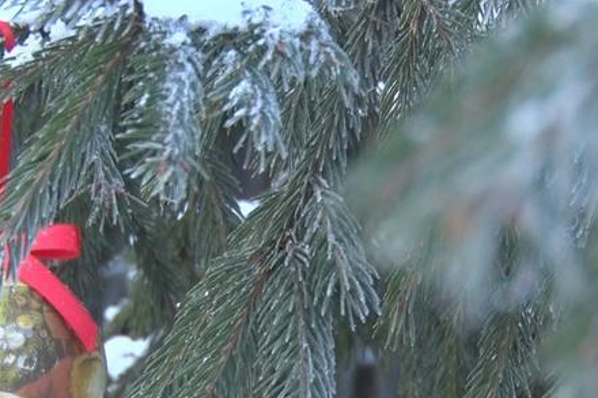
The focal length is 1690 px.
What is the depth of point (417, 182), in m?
0.514
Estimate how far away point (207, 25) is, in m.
0.708
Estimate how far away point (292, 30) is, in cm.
71.1
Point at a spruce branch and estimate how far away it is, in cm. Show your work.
Pixel: (163, 114)
Endpoints: (162, 204), (165, 23)
Size in pixels = sqrt((165 - 162)^2 + (204 - 23)^2) = 181 px
True size ≈ 7.0 cm
Depth = focal length * true size / size in pixels = 1690 * 7.0 / 181 = 65.4 cm
